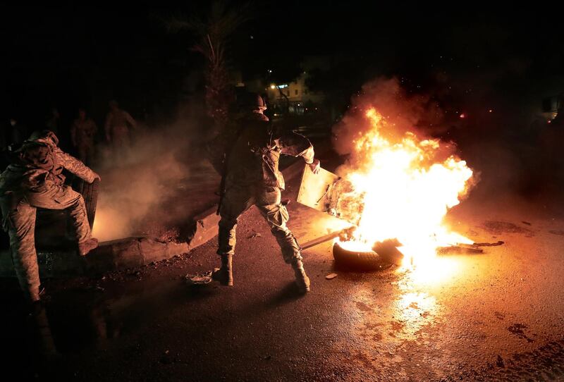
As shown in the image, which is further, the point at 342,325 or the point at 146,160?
the point at 146,160

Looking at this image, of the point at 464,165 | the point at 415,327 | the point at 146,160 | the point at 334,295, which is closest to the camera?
the point at 415,327

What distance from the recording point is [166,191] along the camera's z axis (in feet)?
28.0

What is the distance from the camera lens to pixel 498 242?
528cm

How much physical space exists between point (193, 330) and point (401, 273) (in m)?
2.70

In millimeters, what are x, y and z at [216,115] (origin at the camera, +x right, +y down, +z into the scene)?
(-3210, -3730, 16688)

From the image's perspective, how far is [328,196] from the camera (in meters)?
5.43

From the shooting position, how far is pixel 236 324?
3.57 meters

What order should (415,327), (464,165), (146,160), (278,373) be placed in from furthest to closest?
(146,160), (464,165), (415,327), (278,373)

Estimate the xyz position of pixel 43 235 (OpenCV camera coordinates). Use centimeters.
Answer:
(-376, 69, 534)

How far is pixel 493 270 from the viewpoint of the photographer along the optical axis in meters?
4.39

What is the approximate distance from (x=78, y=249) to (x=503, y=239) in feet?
21.1

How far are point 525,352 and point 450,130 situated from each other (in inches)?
286

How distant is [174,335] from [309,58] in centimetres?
6306

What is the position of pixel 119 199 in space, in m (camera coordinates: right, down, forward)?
(-3.59, 0.18, 7.48)

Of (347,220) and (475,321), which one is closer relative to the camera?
(475,321)

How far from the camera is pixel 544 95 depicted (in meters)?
25.1

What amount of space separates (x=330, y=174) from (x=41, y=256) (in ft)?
14.3

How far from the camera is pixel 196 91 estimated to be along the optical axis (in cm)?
1777

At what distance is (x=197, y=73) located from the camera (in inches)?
703

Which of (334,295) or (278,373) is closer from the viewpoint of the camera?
(278,373)

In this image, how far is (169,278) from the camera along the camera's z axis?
469 centimetres

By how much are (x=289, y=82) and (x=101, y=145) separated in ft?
81.6
